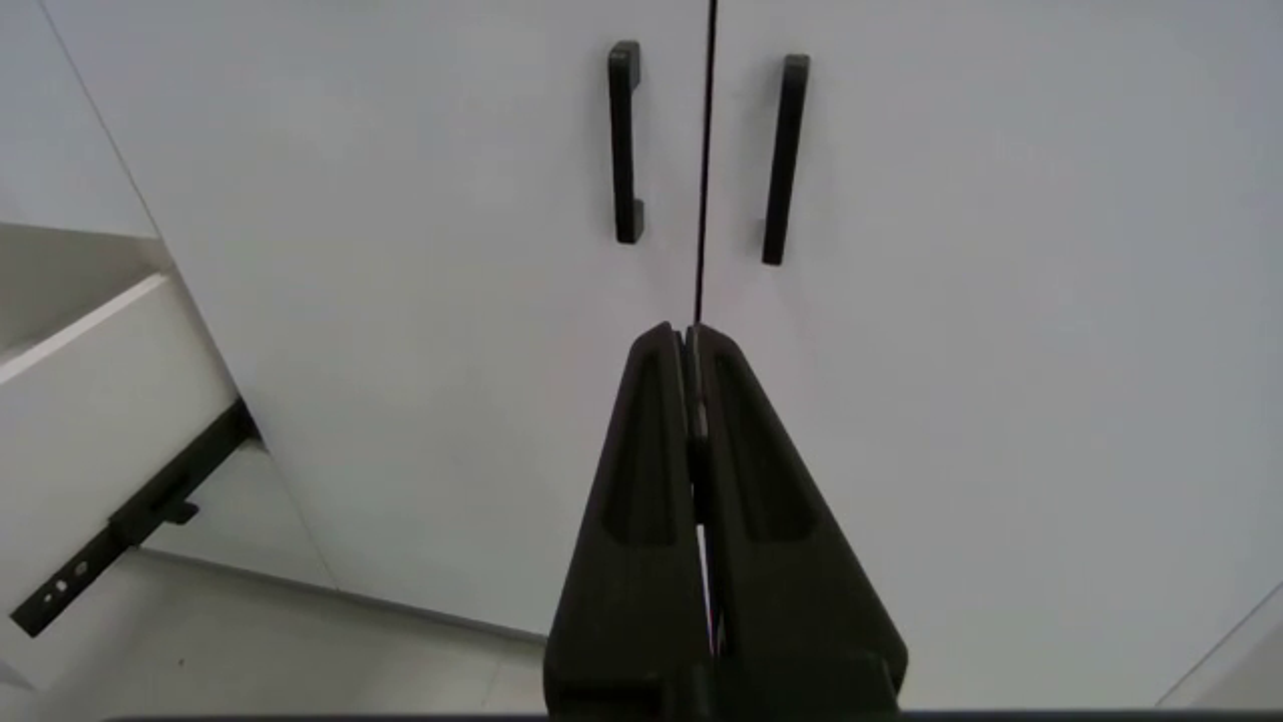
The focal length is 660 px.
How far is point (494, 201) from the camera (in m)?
0.383
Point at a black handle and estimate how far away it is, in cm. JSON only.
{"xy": [626, 53], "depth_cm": 29.3}
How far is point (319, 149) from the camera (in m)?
0.391
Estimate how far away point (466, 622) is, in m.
0.721
